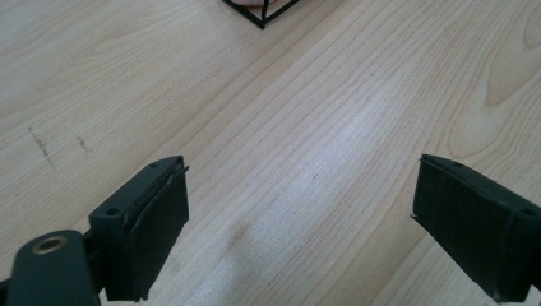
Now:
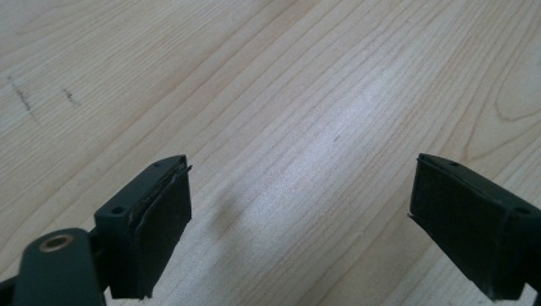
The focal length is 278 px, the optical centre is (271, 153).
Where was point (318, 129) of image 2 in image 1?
[298, 169]
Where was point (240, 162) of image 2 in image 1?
[232, 199]
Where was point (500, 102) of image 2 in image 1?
[451, 143]
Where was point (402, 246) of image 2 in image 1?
[373, 271]
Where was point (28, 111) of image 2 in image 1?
[46, 157]
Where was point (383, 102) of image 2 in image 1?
[353, 144]
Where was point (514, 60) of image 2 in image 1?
[461, 107]
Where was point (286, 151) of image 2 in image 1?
[271, 188]
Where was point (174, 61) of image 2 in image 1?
[174, 112]
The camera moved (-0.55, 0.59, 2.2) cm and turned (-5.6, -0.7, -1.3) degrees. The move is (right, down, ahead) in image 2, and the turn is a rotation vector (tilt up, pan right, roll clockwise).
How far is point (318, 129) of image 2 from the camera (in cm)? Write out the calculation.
Match in image 1: (298, 169)
Lens distortion: small
Corrected for the turn = (298, 169) rotated by (5.6, 0.7, 1.3) degrees = (301, 142)
Shift in x = 301 - 318 = -17 px
Pixels from centre = 301 - 271 = 30 px
Depth = (focal length × move right - pixels from centre × move ahead) / shift = (278 × (-0.55) - 30 × 2.2) / (-17) = (-152.9 - 66) / (-17) = -218.9 / (-17) = 12.9 cm
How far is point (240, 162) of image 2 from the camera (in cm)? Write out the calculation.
Match in image 1: (232, 199)
Lens distortion: small
Corrected for the turn = (232, 199) rotated by (5.6, 0.7, 1.3) degrees = (235, 171)
Shift in y = 171 - 162 = 9 px, too small to triangulate
Depth by eye ≈ 13.4 cm
